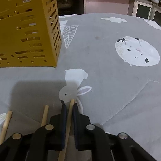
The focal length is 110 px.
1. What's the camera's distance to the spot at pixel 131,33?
8.9 inches
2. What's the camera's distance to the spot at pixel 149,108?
4.7 inches
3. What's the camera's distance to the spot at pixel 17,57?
5.8 inches
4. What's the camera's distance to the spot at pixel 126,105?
4.9 inches
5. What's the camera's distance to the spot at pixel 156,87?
5.5 inches
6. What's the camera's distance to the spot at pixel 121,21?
10.1 inches
